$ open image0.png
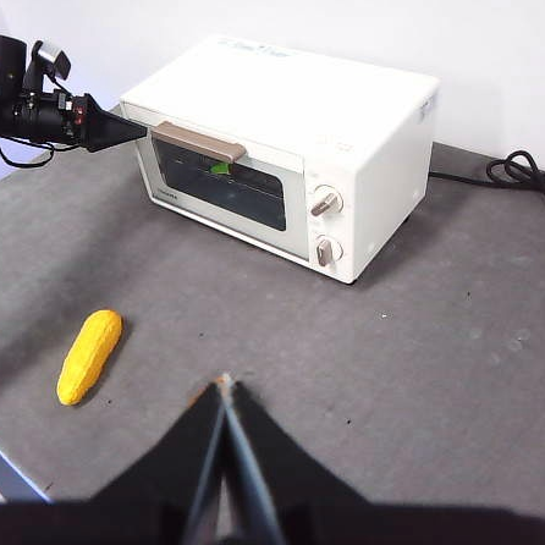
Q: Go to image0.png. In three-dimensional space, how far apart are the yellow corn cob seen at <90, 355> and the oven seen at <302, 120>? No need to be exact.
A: About 0.37 metres
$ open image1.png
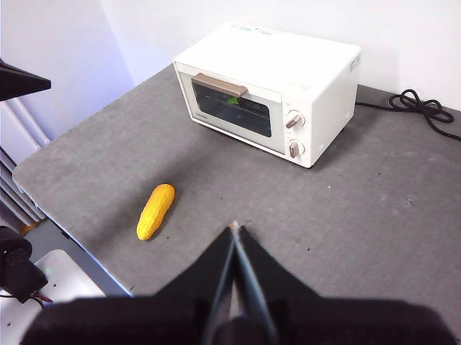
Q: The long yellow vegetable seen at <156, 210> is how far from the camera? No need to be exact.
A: About 0.66 metres
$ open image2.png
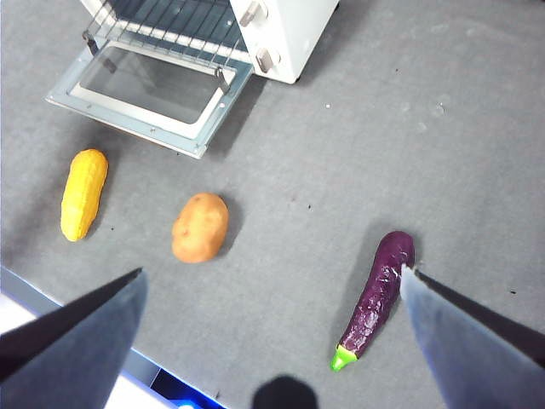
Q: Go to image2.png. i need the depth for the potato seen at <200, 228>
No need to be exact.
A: About 0.46 metres
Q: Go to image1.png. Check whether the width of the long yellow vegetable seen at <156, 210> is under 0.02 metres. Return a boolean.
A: False
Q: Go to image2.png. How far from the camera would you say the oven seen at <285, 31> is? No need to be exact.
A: About 0.46 metres
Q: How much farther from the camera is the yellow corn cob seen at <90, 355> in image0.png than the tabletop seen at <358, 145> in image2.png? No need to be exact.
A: 0.14 metres
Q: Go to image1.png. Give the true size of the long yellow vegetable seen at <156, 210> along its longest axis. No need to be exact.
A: About 0.13 metres
